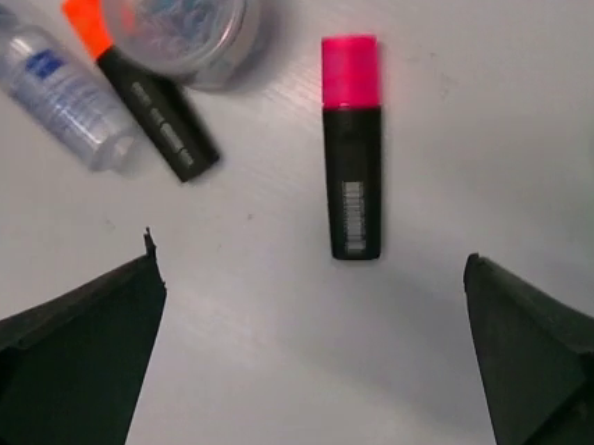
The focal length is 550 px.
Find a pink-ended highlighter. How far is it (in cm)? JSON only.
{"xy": [351, 63], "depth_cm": 24.6}
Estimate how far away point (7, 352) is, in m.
0.082
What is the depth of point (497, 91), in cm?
25.3
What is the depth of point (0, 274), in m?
0.298
